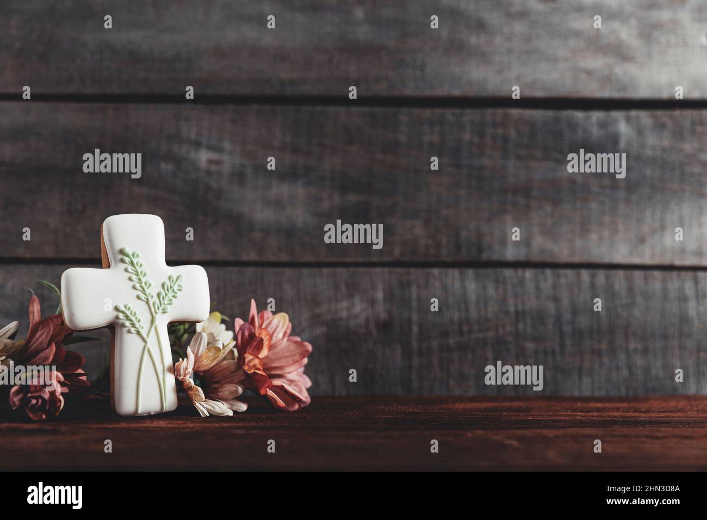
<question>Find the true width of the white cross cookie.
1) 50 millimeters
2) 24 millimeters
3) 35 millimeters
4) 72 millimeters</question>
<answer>4</answer>
